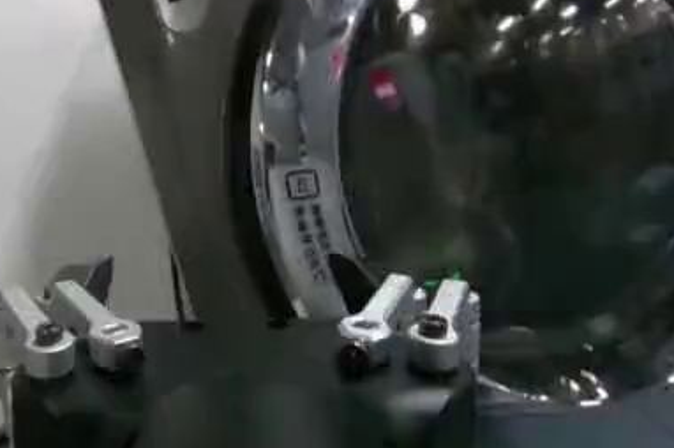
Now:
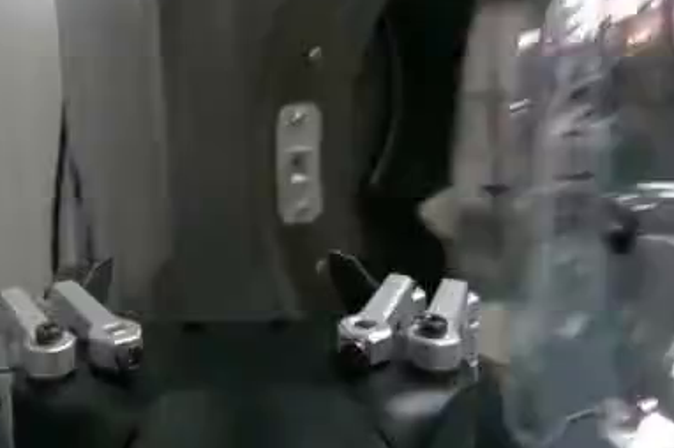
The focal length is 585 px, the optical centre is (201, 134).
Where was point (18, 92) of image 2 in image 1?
[125, 191]
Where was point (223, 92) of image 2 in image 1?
[199, 178]
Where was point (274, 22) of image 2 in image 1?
[224, 116]
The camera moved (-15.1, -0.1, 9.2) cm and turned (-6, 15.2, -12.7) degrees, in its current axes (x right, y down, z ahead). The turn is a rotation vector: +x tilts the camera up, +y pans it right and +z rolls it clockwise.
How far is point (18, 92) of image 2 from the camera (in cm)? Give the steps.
In image 1: (125, 191)
Lens distortion: small
With the camera's turn undone = (125, 191) rotated by (6, -15.2, 12.7) degrees = (-46, 94)
Parallax in x = -46 − 18 = -64 px
Pixels from centre = -46 − 201 = -247 px
Depth = (focal length × move right − pixels from centre × move ahead) / parallax = (585 × (-15.1) − (-247) × 9.2) / (-64) = (-8833.5 − (-2272.4)) / (-64) = -6561.1 / (-64) = 102.5 cm
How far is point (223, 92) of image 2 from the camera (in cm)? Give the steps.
In image 1: (199, 178)
Lens distortion: small
With the camera's turn undone = (199, 178) rotated by (6, -15.2, 12.7) degrees = (38, 98)
Parallax in x = 38 − 223 = -185 px
Pixels from centre = 38 − 201 = -163 px
Depth = (focal length × move right − pixels from centre × move ahead) / parallax = (585 × (-15.1) − (-163) × 9.2) / (-185) = (-8833.5 − (-1499.6)) / (-185) = -7333.9 / (-185) = 39.6 cm
